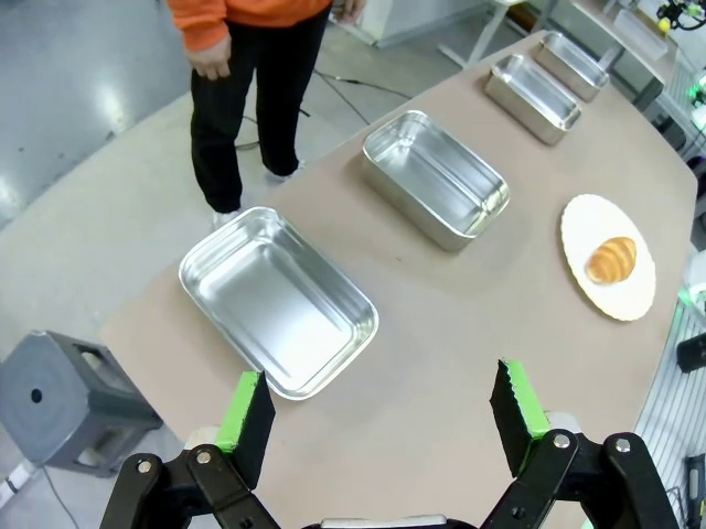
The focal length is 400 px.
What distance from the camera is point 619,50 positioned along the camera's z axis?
1.196 m

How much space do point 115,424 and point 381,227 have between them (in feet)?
2.698

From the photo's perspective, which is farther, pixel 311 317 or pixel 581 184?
pixel 581 184

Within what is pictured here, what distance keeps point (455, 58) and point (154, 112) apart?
5.488ft

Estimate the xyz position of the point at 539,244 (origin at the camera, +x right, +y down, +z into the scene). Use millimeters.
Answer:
(275, -39, 544)

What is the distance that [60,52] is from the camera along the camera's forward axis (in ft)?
5.314

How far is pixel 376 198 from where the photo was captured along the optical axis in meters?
0.509

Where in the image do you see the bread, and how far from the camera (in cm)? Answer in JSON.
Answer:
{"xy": [610, 260], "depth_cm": 51.6}

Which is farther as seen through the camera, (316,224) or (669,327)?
(669,327)

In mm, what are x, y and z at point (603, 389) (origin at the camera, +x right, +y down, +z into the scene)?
(355, 169, 472)

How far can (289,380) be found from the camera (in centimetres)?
39.6

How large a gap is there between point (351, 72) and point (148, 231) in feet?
4.179

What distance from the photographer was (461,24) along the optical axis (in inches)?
92.64

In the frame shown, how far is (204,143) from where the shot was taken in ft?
3.468

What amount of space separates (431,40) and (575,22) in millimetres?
1529

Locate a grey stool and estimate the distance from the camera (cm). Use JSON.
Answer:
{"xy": [66, 396], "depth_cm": 68.4}

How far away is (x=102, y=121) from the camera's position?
4.916ft

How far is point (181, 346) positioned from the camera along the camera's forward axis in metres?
0.383

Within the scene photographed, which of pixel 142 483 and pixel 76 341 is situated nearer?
pixel 142 483
